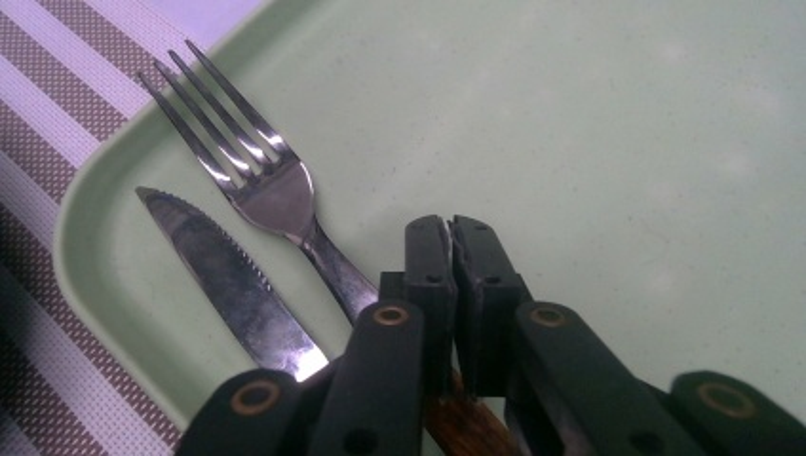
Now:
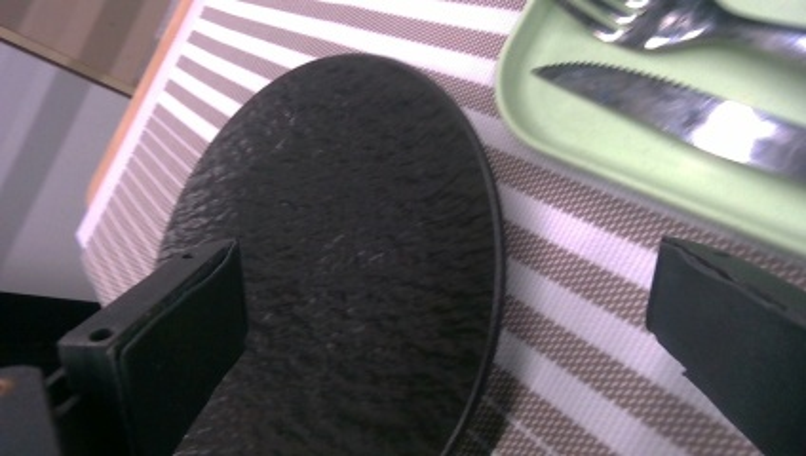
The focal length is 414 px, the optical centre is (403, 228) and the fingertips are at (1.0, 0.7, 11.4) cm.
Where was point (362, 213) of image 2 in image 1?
out of view
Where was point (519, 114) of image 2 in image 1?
[91, 245]
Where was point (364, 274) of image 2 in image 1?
out of view
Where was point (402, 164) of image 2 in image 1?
out of view
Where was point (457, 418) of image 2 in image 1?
out of view
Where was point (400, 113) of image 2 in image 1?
out of view
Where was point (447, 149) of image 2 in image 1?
out of view
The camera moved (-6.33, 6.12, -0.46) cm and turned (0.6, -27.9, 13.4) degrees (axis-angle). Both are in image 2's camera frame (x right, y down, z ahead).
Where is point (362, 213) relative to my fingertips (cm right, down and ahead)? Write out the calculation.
In image 1: out of view, so can't triangulate
Depth ≈ 17.9 cm
Right of the camera = (x - centre x) * depth / focal length = (362 - 403) * 17.9 / 414 = -1.8 cm
Down from the camera = (y - centre y) * depth / focal length = (213 - 228) * 17.9 / 414 = -0.6 cm
From the fingertips = (right, down, depth) - fingertips = (-1.8, -0.6, 17.9) - (1.0, 0.7, 11.4) = (-2.8, -1.3, 6.5) cm
Between the fingers? no
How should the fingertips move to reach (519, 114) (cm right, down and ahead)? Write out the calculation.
In image 1: (91, 245)
Lens distortion: small
Without the rotation = (91, 245) rotated by (-0.6, 27.9, -13.4) degrees = (345, 283)
Parallax in x = 345 - 519 = -174 px
Pixels from centre = 345 - 403 = -58 px
Depth = (focal length * move right - pixels from centre * move ahead) / parallax = (414 * (-6.33) - (-58) * (-0.46)) / (-174) = (-2620.62 - 26.68) / (-174) = -2647.3 / (-174) = 15.2 cm
Right of the camera = (x - centre x) * depth / focal length = (519 - 403) * 15.2 / 414 = 4.3 cm
Down from the camera = (y - centre y) * depth / focal length = (114 - 228) * 15.2 / 414 = -4.2 cm
From the fingertips = (right, down, depth) - fingertips = (4.3, -4.2, 15.2) - (1.0, 0.7, 11.4) = (3.3, -4.9, 3.8) cm
Between the fingers? no
